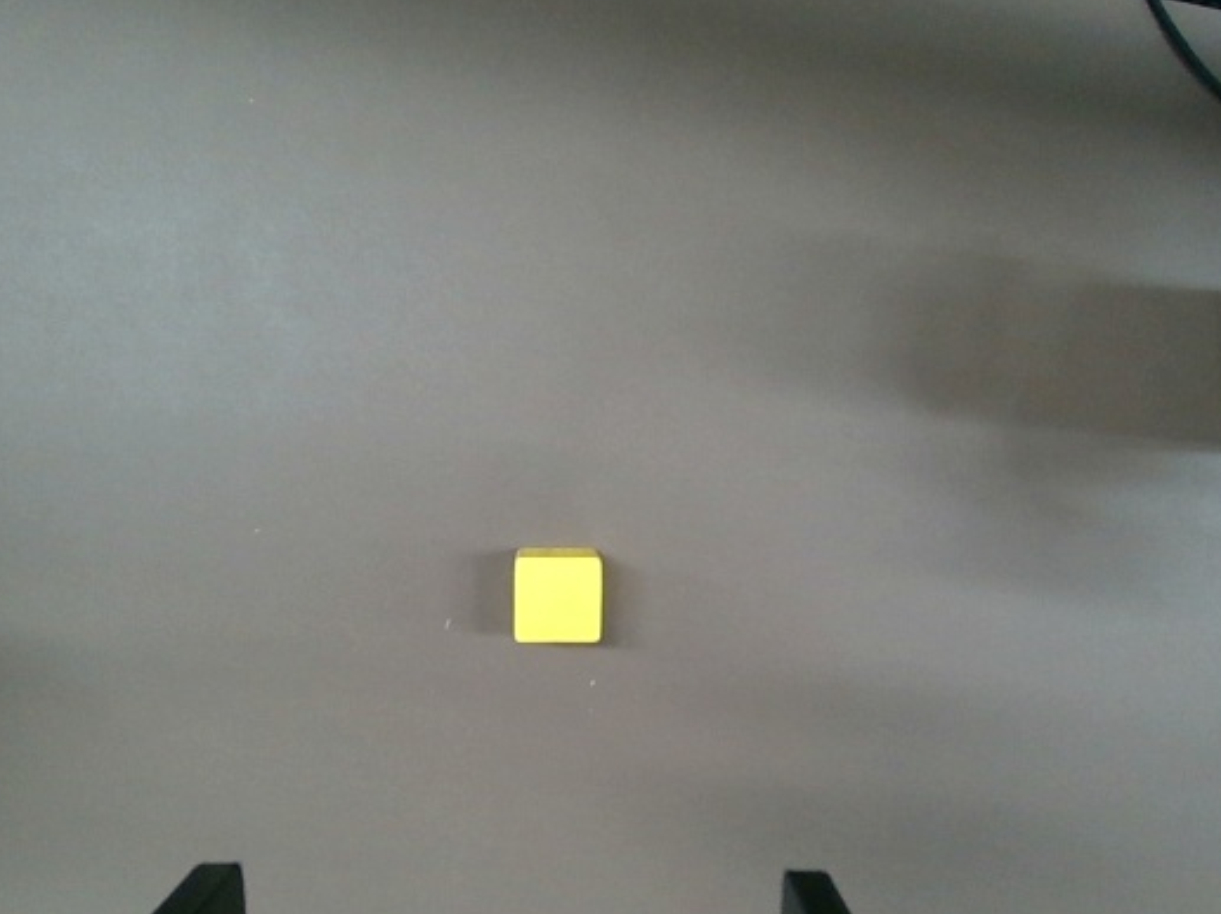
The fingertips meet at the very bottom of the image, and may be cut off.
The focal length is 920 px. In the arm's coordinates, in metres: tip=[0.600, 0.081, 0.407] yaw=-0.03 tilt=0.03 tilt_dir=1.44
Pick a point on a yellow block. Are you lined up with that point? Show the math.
Yellow block: pixel (558, 582)
Where the gripper would land: (555, 608)
Gap right in the picture ≈ 0.002 m
Gap up in the picture ≈ 0.015 m
Picture right, in the arm's axes = (cos(yaw), sin(yaw)) = (cos(-0.03), sin(-0.03)) = (1.000, -0.030)
Picture up, in the arm's axes = (-sin(yaw), cos(yaw)) = (0.030, 1.000)
Move = gap right · picture right + gap up · picture up = 0.002 · (1.000, -0.030) + 0.015 · (0.030, 1.000) = (0.002, 0.015) m
Target = tip + move = (0.600, 0.081) + (0.002, 0.015) = (0.602, 0.096) m
Distance to move = √(0.002² + 0.015²) = 0.015 m
Lined up (within 0.02 m)? 0.015 < 0.02, so yes
